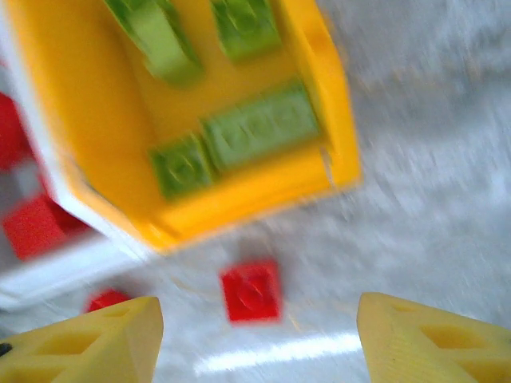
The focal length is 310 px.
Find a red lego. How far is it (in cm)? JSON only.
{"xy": [252, 292], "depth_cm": 18.0}
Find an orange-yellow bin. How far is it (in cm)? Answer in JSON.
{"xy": [330, 104], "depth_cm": 11.7}
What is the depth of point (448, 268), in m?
0.177
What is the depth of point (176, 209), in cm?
16.2
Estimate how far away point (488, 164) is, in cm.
17.0
